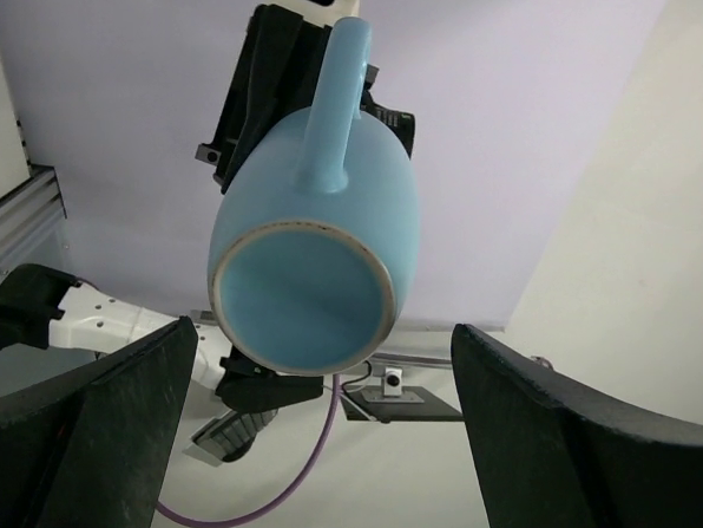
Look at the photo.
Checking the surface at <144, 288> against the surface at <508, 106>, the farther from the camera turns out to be the surface at <144, 288>.
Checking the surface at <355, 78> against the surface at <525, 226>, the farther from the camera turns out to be the surface at <525, 226>.
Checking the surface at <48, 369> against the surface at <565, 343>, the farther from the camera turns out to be the surface at <565, 343>.
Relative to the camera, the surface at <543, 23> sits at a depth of twenty-six inches.
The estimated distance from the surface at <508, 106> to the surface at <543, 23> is five inches.
